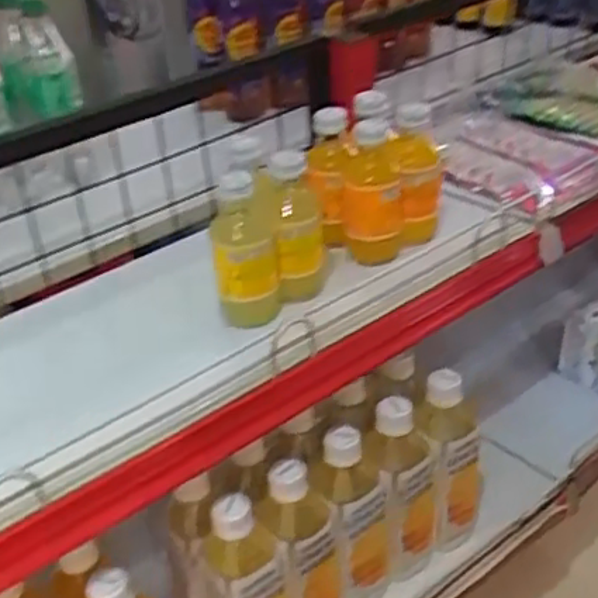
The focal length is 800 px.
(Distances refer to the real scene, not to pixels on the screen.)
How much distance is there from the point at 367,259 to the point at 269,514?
246mm

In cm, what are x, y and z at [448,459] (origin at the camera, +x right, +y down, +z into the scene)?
(13.8, 14.9, 74.1)

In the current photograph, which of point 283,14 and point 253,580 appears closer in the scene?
point 253,580

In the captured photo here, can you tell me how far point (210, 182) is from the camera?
874mm

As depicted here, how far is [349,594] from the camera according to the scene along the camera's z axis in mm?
736

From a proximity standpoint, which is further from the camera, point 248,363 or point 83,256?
point 83,256

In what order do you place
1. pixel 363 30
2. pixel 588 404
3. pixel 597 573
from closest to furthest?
pixel 363 30 < pixel 588 404 < pixel 597 573

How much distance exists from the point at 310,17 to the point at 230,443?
2.257 feet

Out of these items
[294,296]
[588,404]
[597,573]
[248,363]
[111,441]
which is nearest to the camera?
[111,441]

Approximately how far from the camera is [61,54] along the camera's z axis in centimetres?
82.4

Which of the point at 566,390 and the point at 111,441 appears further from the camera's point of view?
the point at 566,390

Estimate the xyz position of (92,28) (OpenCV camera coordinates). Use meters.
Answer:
(-0.529, -0.687, 2.053)

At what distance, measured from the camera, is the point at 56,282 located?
0.795m

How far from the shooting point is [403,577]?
0.784 metres

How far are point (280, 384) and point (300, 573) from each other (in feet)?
0.592

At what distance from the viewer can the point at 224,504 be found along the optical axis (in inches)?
24.02

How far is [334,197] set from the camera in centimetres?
74.3

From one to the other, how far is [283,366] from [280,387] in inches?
0.65

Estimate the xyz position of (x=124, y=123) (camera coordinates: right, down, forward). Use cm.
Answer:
(-16.3, -16.4, 74.8)

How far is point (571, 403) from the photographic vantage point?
102.0 cm

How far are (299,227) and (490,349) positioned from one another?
0.536m

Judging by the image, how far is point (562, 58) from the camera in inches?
46.20

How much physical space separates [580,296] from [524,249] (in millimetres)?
503
